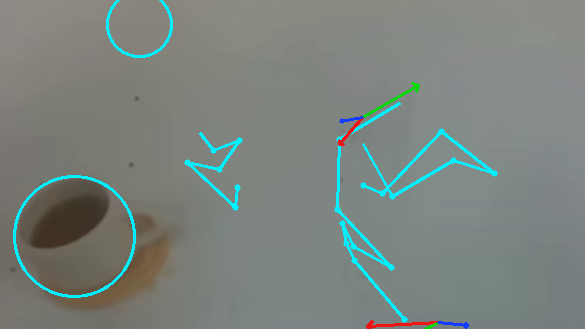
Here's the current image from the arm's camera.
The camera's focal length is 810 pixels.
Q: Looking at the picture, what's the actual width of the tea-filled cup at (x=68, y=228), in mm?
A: Close to 60 mm.
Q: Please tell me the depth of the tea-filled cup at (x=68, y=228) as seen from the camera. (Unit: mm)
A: 469 mm, roughly.
